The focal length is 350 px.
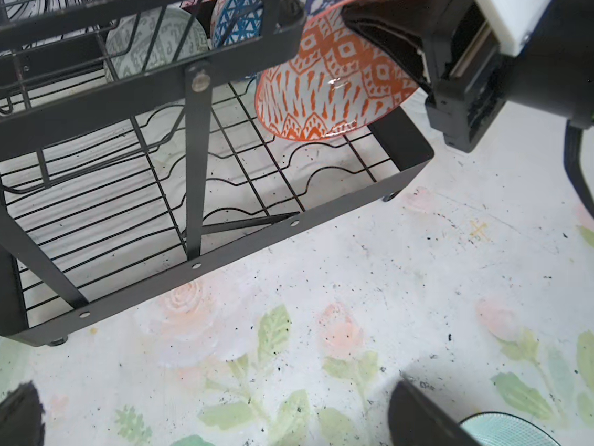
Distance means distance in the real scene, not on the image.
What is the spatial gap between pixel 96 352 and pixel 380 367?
25.9 centimetres

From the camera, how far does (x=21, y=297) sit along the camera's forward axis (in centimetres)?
26.7

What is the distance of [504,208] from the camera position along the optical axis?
465 mm

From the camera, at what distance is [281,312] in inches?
13.79

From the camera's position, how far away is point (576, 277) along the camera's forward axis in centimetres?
44.7

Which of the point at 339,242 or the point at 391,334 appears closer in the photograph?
the point at 391,334

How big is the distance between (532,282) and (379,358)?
189 mm

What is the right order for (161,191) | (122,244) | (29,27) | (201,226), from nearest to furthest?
(29,27) → (201,226) → (122,244) → (161,191)

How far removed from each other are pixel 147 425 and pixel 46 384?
94mm

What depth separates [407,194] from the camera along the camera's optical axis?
1.449 feet

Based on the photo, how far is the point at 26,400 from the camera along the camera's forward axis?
0.07 meters

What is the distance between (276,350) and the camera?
33.6 centimetres

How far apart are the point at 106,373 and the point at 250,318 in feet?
0.45

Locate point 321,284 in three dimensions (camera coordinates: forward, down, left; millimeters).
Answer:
(373, 57, -20)

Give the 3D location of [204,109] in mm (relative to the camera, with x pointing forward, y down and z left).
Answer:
(147, -46, 41)

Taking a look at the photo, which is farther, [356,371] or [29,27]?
[356,371]

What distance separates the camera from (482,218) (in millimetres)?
452

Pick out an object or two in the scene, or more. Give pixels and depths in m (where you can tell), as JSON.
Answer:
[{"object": "rack", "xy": [217, 261], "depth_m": 0.308}, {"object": "orange-white bowl", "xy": [335, 85]}]
